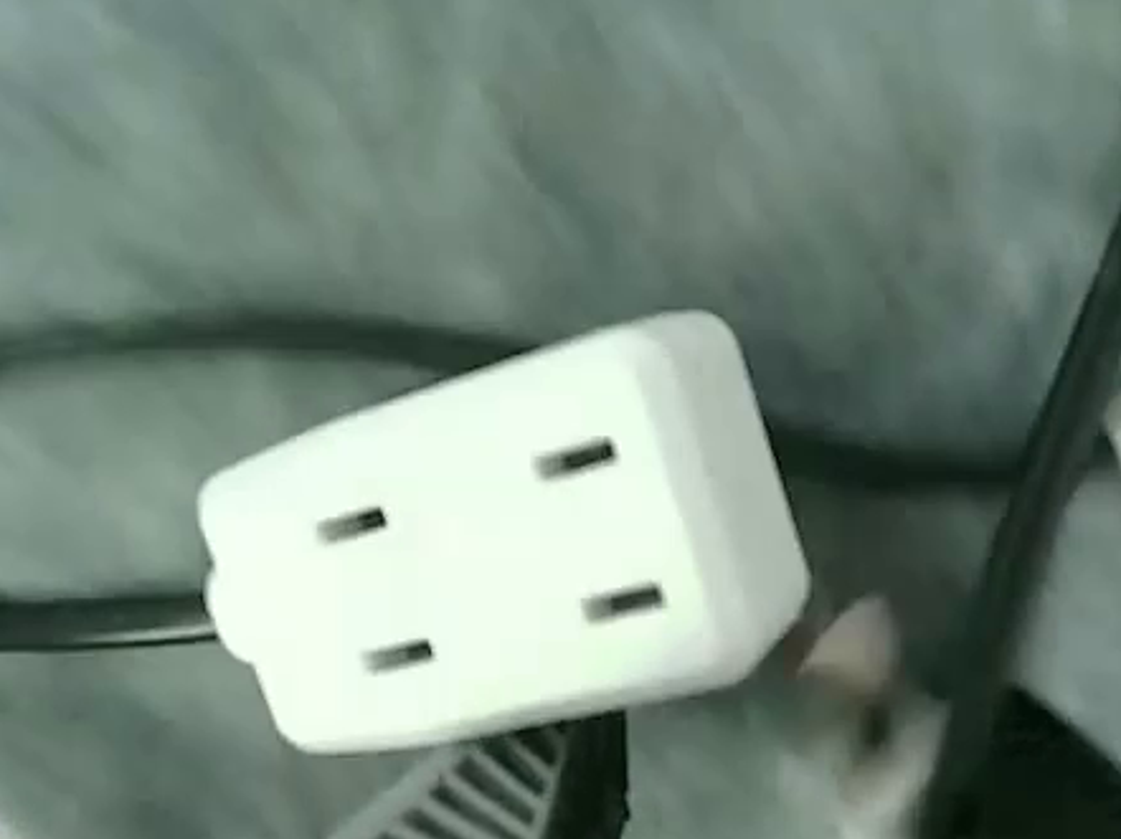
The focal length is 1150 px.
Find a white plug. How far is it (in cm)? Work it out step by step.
Location: (544, 538)
Opposite edges: (446, 383), (548, 718)
Apparent size = sqrt((548 - 446)^2 + (718 - 383)^2) = 350 px
Physical size ≈ 2.8 cm
Depth = focal length * physical size / apparent size = 1150 * 2.8 / 350 = 9.2 cm
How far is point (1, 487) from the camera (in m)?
0.107
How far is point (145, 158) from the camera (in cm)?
9.9
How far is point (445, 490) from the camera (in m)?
0.087
